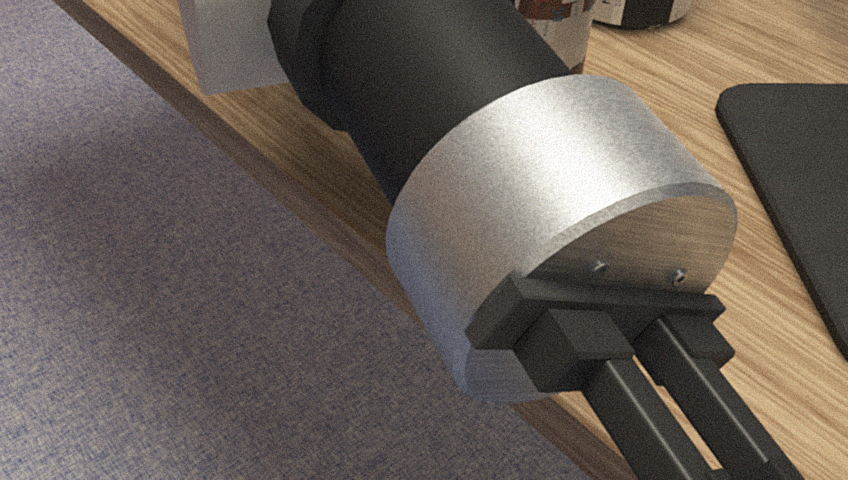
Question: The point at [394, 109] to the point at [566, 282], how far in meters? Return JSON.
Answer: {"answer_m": 0.070}

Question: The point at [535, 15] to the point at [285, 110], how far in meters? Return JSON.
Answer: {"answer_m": 0.148}

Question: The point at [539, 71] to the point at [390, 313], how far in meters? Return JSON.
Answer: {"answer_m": 1.257}

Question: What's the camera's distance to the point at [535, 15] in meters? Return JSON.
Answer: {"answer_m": 0.423}

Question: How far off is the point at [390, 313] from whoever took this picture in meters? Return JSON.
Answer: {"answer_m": 1.464}

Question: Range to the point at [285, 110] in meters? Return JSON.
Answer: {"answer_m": 0.477}

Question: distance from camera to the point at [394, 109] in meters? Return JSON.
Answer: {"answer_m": 0.229}

